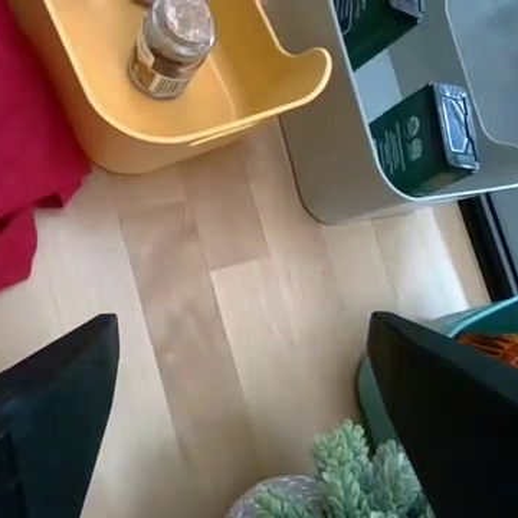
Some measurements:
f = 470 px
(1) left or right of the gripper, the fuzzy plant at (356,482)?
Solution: Right, judging by the image.
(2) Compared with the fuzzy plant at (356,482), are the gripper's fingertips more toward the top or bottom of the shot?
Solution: The gripper's fingertips are nearer the top of the shot than the fuzzy plant at (356,482).
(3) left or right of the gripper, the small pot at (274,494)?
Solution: Right, judging by the image.
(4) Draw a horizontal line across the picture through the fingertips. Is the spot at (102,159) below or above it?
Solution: The spot at (102,159) appears above the fingertips in the picture.
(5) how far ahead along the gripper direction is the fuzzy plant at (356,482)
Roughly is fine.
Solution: 2in or so.
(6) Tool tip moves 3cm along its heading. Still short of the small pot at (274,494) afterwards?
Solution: Yes
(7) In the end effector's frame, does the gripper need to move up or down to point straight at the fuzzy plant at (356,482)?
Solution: You'd move down.
